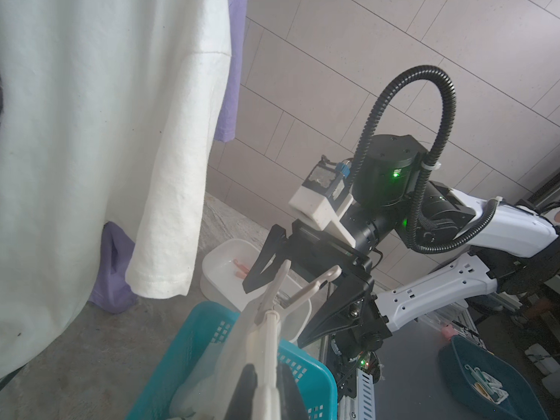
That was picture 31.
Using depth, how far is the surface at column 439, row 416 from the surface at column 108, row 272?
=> Estimated: 0.755 meters.
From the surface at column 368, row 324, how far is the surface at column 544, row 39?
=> ~0.652 meters
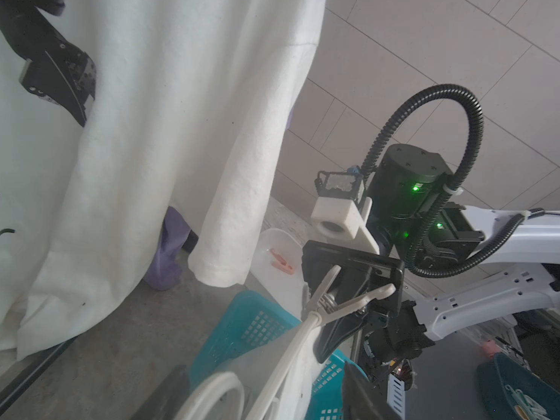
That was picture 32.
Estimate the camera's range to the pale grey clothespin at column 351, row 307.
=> It's about 0.209 meters away.
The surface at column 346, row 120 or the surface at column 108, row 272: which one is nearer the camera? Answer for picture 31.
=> The surface at column 108, row 272 is nearer the lens.
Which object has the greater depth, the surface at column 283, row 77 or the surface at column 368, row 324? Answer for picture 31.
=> The surface at column 283, row 77 is the more distant one.
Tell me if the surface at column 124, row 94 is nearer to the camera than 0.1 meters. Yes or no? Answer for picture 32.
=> no
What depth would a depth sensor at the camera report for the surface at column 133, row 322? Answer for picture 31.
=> Close to 0.419 meters.
